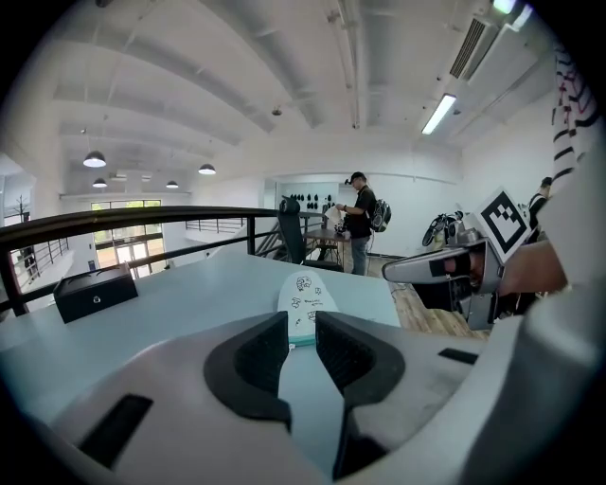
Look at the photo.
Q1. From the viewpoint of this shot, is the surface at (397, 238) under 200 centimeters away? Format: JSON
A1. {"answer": false}

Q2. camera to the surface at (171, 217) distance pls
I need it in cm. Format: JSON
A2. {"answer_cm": 55.3}

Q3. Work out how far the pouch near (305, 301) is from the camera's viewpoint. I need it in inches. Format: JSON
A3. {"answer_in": 12.1}

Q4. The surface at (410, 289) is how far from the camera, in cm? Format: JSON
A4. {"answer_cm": 195.3}

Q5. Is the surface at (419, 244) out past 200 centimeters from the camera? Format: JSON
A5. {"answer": true}

